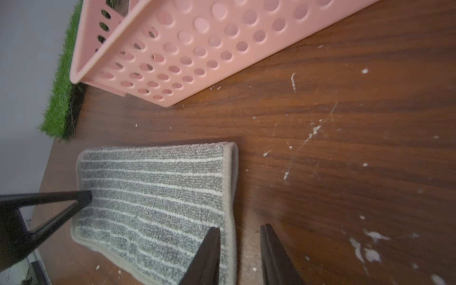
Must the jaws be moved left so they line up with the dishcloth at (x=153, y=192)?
Yep.
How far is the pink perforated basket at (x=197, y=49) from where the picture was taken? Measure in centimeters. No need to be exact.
12 centimetres.
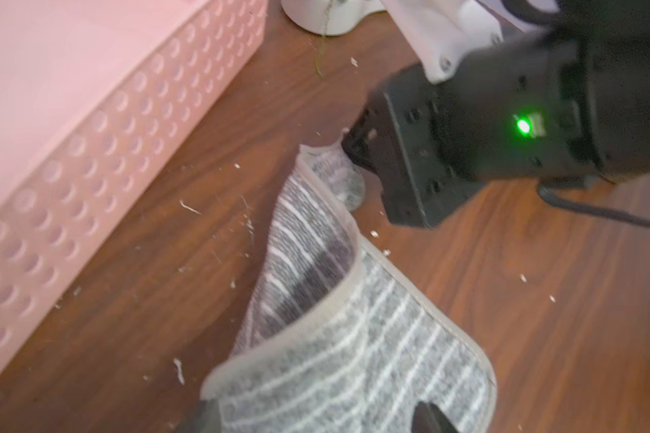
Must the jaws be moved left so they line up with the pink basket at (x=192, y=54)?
Yep.
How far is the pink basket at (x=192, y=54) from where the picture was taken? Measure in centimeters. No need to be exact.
20 centimetres.
